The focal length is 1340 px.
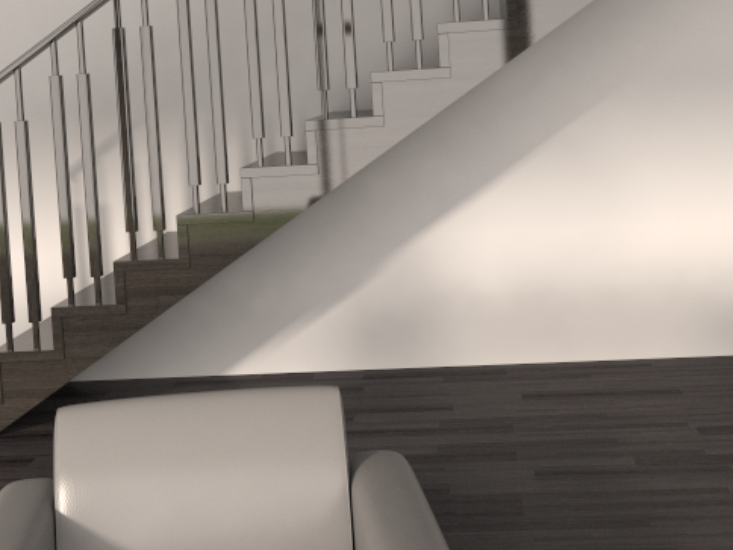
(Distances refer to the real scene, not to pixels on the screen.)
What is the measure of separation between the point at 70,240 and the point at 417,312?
176 centimetres

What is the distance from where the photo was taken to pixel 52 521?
2929mm

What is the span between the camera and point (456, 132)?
629cm

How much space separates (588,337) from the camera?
639 cm

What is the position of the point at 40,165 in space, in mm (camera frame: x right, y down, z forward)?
(-1587, -528, 6467)

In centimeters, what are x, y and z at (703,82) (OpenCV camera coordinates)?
(155, -89, 617)

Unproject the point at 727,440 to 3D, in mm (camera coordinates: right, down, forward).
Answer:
(1310, 591, 5017)

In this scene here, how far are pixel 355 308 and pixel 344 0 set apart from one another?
1.72 metres

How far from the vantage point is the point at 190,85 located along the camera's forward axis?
17.6 ft

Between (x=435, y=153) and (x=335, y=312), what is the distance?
0.90 metres

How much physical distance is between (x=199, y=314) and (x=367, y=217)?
3.09 feet

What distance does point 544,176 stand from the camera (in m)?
6.29

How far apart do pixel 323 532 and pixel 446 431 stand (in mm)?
2406

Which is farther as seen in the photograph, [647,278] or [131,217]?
[647,278]

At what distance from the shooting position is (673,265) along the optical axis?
631 cm

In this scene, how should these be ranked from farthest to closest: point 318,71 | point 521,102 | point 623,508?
point 521,102, point 318,71, point 623,508

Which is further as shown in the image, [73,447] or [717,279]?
[717,279]

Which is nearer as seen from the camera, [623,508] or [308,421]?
[308,421]

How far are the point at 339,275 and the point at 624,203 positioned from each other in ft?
4.52

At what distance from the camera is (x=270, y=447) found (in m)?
2.99

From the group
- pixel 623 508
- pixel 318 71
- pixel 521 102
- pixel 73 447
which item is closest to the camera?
pixel 73 447

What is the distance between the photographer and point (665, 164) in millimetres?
6242

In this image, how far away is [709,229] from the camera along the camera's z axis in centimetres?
627
